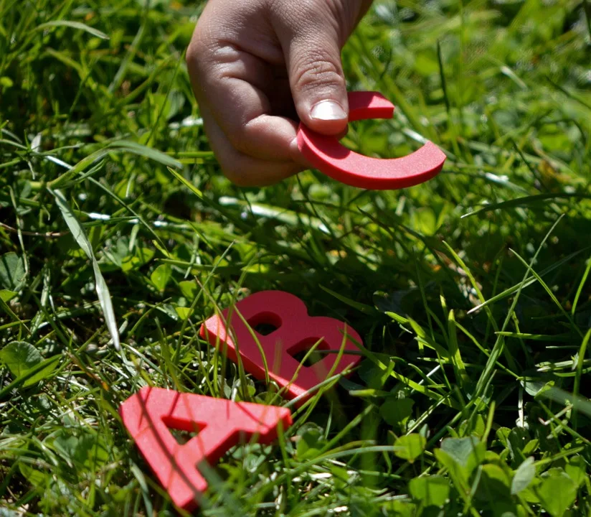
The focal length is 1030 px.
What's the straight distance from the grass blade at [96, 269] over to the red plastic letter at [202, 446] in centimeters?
about 6.8 centimetres
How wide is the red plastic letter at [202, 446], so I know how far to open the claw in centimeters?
about 4.5 centimetres
